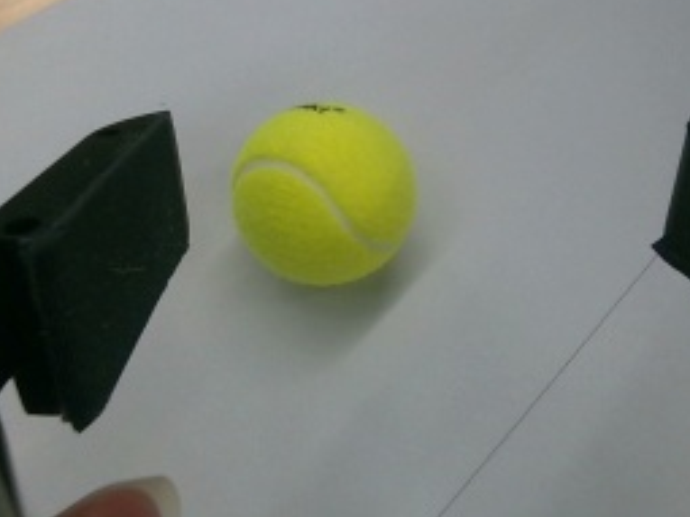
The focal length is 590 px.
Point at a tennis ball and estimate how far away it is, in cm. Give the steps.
Position in the image: (323, 171)
Edge pixels: (323, 104), (323, 285)
Apparent size = 285 − 104 = 181 px
True size ≈ 6.2 cm
Depth = focal length × true size / apparent size = 590 × 6.2 / 181 = 20.2 cm
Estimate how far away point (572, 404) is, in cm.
21.4
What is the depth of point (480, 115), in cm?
28.0
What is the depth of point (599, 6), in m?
0.328
